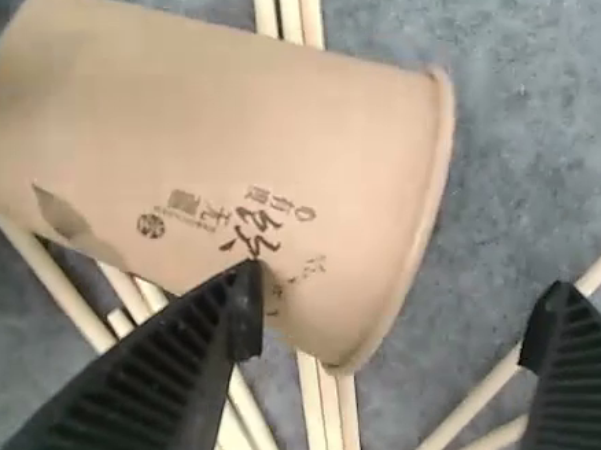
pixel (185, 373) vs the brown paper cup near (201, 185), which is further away brown paper cup near (201, 185)
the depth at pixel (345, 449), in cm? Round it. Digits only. 22
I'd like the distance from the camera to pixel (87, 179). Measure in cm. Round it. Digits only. 14
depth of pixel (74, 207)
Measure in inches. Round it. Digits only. 6
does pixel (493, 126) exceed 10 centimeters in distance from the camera Yes.
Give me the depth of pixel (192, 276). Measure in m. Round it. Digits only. 0.15
